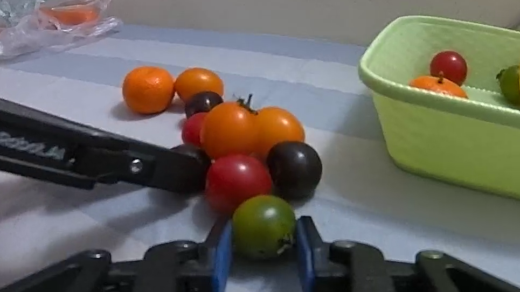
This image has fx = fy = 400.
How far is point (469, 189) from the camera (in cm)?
19.2
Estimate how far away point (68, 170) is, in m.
0.12
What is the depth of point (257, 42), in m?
0.42
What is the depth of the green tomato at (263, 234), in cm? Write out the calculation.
Real size ≈ 2.4 cm
Endpoints: (263, 194), (263, 259)
Apparent size = 259 - 194 = 65 px
Depth = focal length · real size / apparent size = 400 · 2.4 / 65 = 14.8 cm
